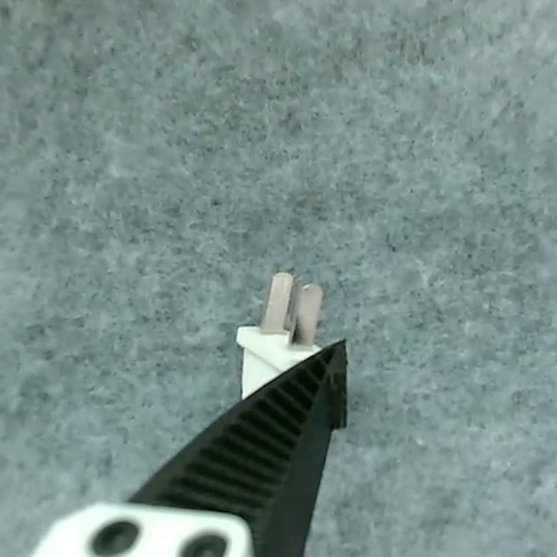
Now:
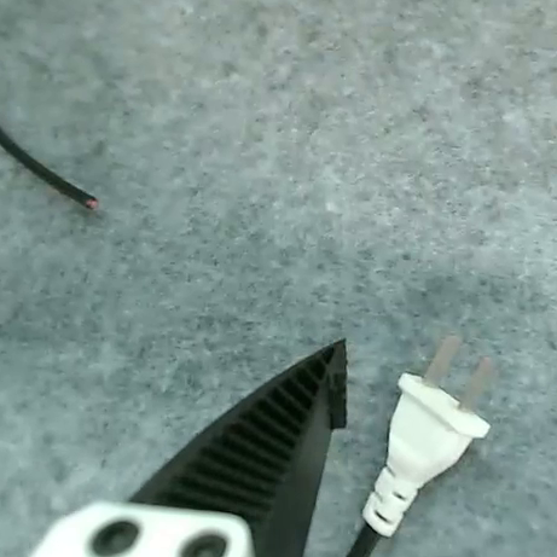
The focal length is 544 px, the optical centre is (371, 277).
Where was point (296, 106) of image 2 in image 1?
[60, 79]
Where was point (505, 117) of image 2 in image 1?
[278, 17]
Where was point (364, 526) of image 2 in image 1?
hidden
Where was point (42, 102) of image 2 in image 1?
out of view
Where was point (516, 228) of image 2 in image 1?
[322, 135]
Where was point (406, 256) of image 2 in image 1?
[216, 201]
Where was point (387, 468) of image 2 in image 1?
hidden
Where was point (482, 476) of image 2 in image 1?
[356, 405]
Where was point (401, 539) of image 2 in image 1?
hidden
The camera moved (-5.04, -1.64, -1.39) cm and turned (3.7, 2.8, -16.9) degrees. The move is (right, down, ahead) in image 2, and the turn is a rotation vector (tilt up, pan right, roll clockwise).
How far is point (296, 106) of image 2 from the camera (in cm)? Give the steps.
In image 1: (60, 79)
Lens distortion: small
Without the rotation = (60, 79) rotated by (-3.7, -2.8, 16.9) degrees = (100, 28)
Disparity in x = 100 - 296 = -196 px
Pixels from centre = 100 - 371 = -271 px
Depth = (focal length × move right - pixels from centre × move ahead) / disparity = (544 × (-5.04) - (-271) × (-1.39)) / (-196) = (-2741.76 - 376.69) / (-196) = -3118.45 / (-196) = 15.9 cm
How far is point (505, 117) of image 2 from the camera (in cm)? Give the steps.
In image 1: (278, 17)
Lens distortion: small
Without the rotation = (278, 17) rotated by (-3.7, -2.8, 16.9) degrees = (327, 38)
Disparity in x = 327 - 505 = -178 px
Pixels from centre = 327 - 371 = -44 px
Depth = (focal length × move right - pixels from centre × move ahead) / disparity = (544 × (-5.04) - (-44) × (-1.39)) / (-178) = (-2741.76 - 61.16) / (-178) = -2802.92 / (-178) = 15.7 cm
